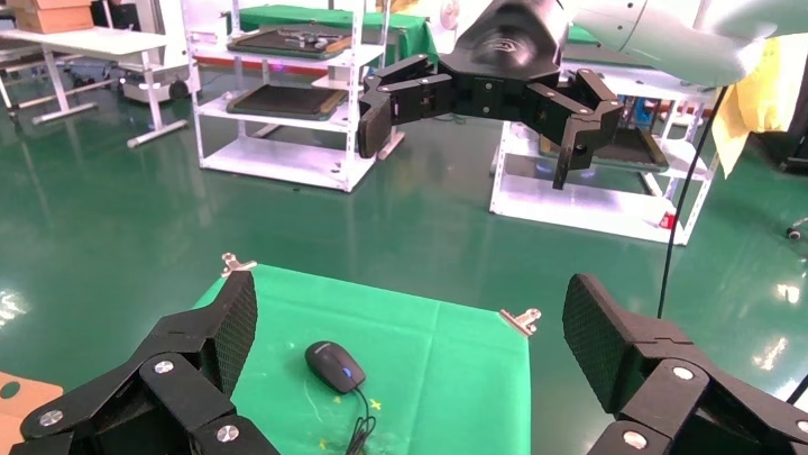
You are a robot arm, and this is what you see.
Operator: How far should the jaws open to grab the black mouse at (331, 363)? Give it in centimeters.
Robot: 5
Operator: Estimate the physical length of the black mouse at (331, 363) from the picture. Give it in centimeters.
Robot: 9
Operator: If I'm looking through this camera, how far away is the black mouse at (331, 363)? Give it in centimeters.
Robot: 69
